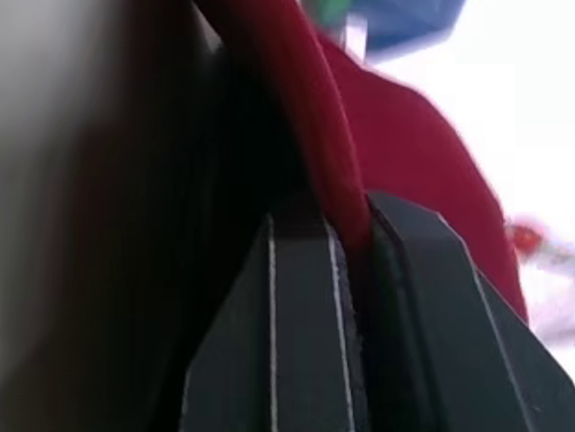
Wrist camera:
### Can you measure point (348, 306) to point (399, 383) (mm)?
8 millimetres

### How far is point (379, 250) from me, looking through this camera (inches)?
3.0 inches

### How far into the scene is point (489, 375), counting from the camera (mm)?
64 millimetres

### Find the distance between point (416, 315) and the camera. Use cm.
6.8 centimetres

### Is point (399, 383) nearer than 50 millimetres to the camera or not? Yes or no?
No

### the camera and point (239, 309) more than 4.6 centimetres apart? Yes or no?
Yes

